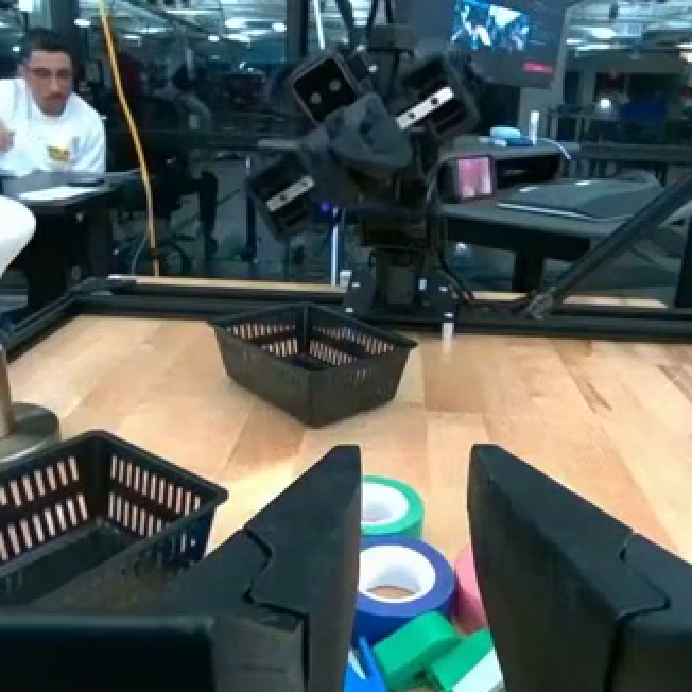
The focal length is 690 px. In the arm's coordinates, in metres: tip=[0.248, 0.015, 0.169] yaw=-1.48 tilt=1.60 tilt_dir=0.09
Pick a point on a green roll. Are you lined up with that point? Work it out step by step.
Green roll: pixel (393, 506)
Going straight down, the gripper lands: below the picture
Offset right in the picture: about 0.024 m
Offset up in the picture: about 0.251 m
Picture right, in the arm's axes = (cos(yaw), sin(yaw)) = (cos(-1.48), sin(-1.48)) = (0.091, -0.996)
Picture up, in the arm's axes = (-sin(yaw), cos(yaw)) = (0.996, 0.091)
Move = offset right * picture right + offset up * picture up = 0.024 * (0.091, -0.996) + 0.251 * (0.996, 0.091) = (0.252, -0.001) m
New position = tip + move = (0.248, 0.015) + (0.252, -0.001) = (0.500, 0.014) m
Distance to move = sqrt(0.252^2 + (-0.001)^2) = 0.252 m
Lined up (within 0.02 m)? 0.252 >= 0.02, so no
